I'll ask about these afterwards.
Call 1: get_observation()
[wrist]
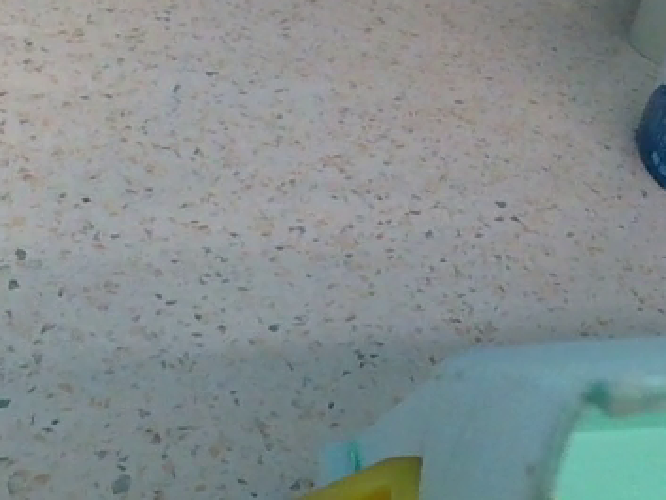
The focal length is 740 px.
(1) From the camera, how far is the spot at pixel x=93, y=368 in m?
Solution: 0.210
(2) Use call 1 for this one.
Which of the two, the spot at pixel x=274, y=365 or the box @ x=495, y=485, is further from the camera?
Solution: spot at pixel x=274, y=365
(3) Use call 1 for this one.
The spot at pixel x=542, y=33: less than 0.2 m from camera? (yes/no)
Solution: No.
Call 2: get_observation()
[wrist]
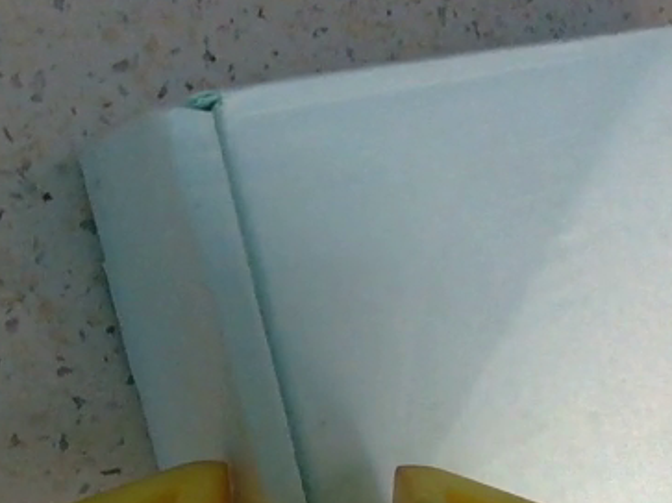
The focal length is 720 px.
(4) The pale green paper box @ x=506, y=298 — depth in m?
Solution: 0.110
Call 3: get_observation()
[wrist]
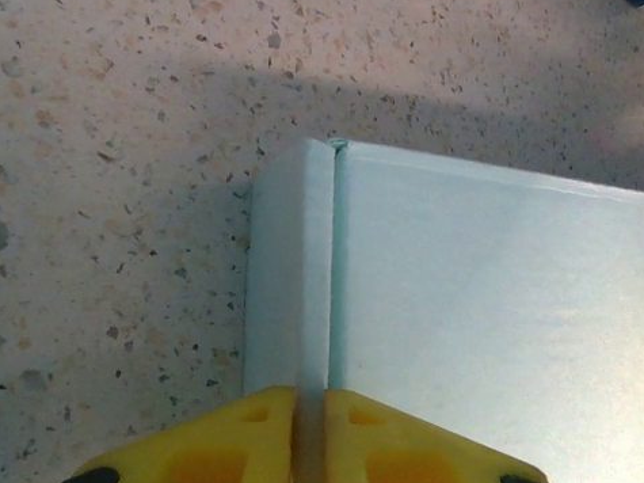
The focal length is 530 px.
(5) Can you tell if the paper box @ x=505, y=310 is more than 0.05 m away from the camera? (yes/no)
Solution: Yes.
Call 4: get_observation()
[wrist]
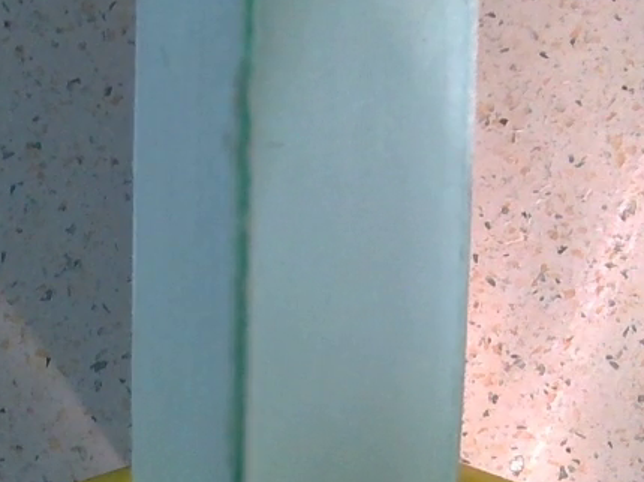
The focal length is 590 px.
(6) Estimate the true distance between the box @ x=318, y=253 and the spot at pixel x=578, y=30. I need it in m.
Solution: 0.146
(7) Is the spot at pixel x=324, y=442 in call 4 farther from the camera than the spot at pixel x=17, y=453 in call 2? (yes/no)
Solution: No.
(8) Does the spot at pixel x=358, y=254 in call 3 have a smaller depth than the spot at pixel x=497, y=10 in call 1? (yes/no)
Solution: Yes.
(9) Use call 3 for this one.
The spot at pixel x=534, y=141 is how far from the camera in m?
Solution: 0.224
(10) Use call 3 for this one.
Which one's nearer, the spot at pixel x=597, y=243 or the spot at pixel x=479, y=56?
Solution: spot at pixel x=597, y=243
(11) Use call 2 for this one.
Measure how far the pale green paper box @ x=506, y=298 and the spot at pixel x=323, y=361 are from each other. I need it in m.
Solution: 0.034
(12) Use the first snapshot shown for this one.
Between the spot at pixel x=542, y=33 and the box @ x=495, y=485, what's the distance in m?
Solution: 0.380
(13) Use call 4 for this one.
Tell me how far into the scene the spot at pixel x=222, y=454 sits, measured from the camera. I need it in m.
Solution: 0.062
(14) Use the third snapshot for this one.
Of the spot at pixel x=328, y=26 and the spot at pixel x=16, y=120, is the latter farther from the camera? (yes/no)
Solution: No.
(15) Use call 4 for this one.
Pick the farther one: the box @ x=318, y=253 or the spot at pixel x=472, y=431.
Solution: spot at pixel x=472, y=431
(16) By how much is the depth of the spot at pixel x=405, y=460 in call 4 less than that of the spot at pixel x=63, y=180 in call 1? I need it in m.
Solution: 0.193
